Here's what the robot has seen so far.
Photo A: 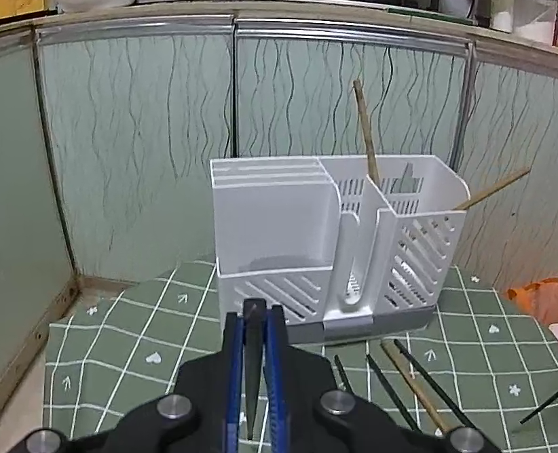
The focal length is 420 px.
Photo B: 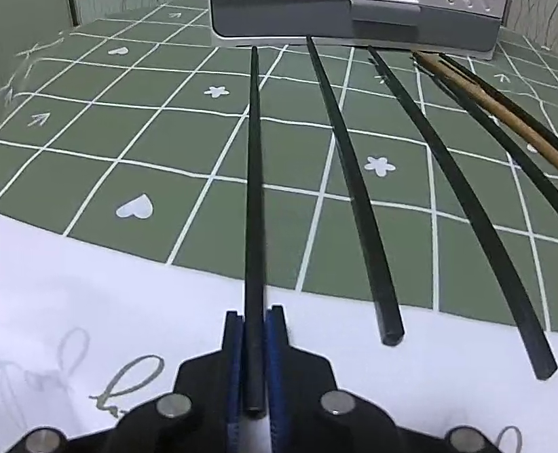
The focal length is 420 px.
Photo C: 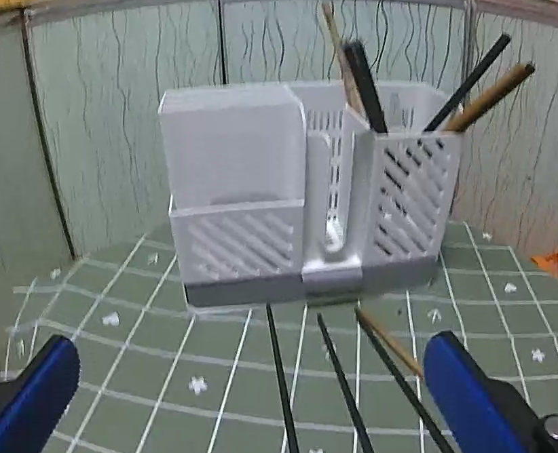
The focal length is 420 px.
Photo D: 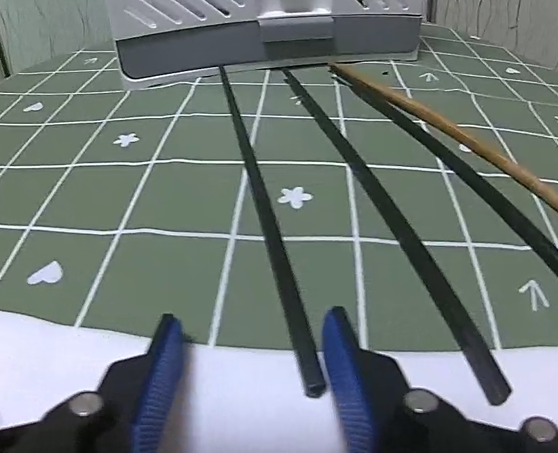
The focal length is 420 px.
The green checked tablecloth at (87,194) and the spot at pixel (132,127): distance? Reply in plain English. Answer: That's roughly 6.5 cm.
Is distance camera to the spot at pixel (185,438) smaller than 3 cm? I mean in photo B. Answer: no
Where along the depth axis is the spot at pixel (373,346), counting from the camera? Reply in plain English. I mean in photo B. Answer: The depth is 12.4 cm.
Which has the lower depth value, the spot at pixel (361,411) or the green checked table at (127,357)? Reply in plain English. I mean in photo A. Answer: The spot at pixel (361,411) is nearer.
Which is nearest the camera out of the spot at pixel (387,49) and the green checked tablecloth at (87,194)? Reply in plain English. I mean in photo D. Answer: Closer: the green checked tablecloth at (87,194)
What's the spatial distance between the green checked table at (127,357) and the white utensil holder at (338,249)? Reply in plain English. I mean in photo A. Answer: It comes to 23.6 cm.
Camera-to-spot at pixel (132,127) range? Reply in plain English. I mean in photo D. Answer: It's about 23.2 cm away.
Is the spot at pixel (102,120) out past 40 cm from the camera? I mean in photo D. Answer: no
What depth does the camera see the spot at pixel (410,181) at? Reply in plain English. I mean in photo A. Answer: The depth is 43.5 cm.
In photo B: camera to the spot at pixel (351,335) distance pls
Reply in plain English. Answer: I'd estimate 12.7 cm.
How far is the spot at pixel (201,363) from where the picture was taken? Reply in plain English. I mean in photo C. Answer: 31.5 cm, roughly.
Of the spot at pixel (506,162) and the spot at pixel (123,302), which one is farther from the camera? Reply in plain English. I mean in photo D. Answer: I'd go with the spot at pixel (506,162).
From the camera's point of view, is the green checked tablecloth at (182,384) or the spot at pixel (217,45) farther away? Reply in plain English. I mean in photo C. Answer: The spot at pixel (217,45), I'd say.
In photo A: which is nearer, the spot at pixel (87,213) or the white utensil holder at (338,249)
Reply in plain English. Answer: the white utensil holder at (338,249)
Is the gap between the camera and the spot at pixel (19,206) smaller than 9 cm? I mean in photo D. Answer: no
